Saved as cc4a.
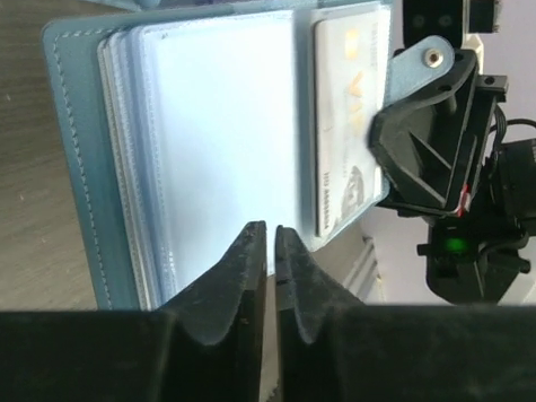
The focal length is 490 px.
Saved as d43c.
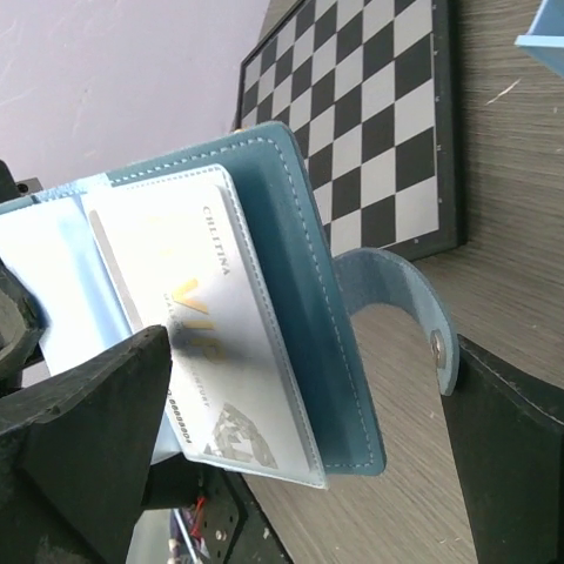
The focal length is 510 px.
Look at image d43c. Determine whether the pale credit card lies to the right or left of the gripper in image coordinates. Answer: Left
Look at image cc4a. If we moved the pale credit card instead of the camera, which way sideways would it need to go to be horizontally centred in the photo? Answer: Left
